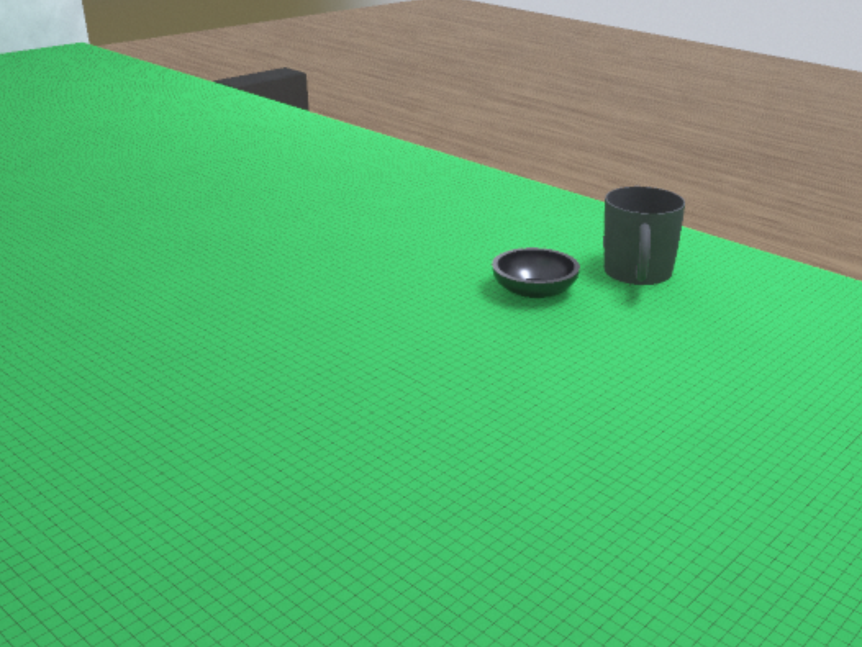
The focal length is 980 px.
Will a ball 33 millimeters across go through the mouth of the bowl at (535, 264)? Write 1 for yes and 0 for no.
1
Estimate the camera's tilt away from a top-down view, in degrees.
63°
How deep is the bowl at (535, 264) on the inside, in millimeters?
23 millimeters
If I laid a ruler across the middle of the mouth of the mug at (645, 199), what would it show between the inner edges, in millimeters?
74 millimeters
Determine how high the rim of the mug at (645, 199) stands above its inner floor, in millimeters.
69 millimeters
